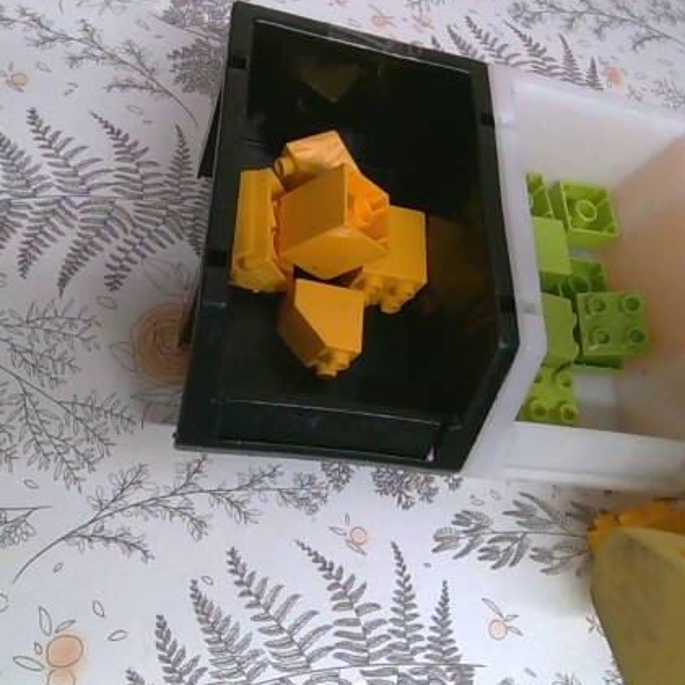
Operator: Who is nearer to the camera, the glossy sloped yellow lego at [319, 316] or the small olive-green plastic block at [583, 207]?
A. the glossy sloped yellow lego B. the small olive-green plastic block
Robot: A. the glossy sloped yellow lego
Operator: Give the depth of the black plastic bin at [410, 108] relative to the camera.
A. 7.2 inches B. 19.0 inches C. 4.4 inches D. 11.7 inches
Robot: D. 11.7 inches
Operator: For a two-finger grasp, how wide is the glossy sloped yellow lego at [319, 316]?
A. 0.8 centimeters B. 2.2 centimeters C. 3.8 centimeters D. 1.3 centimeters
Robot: C. 3.8 centimeters
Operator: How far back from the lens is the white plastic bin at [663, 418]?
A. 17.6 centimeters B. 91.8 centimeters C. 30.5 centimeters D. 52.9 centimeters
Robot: C. 30.5 centimeters
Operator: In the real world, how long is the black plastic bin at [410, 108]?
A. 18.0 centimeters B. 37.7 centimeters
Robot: A. 18.0 centimeters
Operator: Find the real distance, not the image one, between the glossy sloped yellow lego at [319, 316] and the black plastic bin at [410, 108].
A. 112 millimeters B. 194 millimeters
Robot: A. 112 millimeters
